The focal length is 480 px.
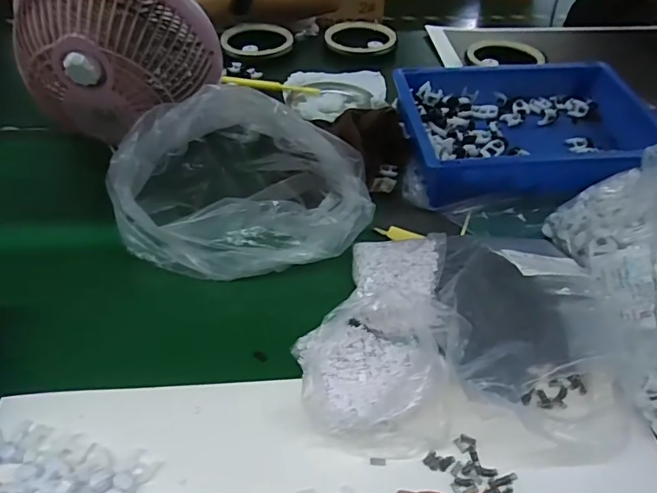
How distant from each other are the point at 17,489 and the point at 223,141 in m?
0.415

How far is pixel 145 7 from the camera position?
1.594 feet

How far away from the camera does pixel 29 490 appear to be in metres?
0.323

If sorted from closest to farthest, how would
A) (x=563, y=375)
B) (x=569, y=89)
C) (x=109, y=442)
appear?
1. (x=109, y=442)
2. (x=563, y=375)
3. (x=569, y=89)

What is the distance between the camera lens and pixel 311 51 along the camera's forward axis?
843 millimetres

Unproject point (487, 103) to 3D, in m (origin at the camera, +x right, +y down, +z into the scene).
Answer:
(0.222, -0.200, 0.673)

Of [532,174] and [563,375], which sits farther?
[532,174]

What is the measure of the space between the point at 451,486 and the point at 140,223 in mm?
356

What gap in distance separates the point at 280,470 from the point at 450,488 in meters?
0.122

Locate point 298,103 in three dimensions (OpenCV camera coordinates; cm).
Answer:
(-4.3, -20.9, 70.6)

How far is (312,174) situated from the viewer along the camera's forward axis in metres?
0.522

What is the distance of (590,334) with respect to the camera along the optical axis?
0.393 m

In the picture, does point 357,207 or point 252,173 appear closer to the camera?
point 357,207

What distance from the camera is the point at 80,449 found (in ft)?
1.145

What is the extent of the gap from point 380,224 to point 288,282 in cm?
12.9

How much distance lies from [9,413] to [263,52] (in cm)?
64.9

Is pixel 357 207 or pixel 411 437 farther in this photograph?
pixel 357 207

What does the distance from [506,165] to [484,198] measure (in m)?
0.047

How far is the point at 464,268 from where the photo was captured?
16.85 inches

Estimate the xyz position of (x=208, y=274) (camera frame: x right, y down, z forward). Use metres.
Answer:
(-0.119, 0.028, 0.479)

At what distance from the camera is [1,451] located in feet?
1.123

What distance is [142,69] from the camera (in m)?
0.493

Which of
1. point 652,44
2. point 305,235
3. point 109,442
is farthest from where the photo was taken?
point 652,44
